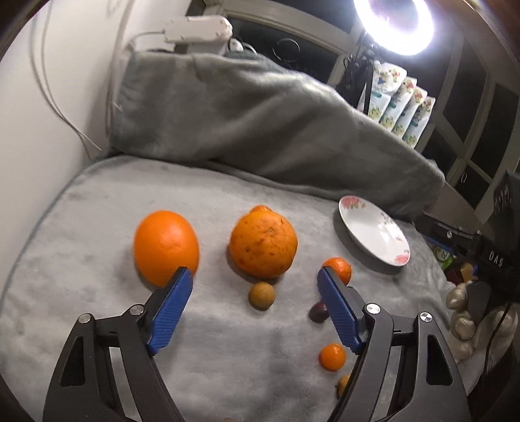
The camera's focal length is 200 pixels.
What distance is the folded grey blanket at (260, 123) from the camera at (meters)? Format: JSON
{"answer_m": 0.293}
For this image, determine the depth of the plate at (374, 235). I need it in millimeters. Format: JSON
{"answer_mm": 345}
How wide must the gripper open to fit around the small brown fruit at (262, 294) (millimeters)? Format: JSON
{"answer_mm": 26}
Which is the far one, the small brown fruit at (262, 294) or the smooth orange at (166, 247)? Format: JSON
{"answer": "small brown fruit"}
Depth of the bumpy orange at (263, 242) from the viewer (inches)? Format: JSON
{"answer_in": 7.4}
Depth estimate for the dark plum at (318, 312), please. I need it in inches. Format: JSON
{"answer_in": 7.1}
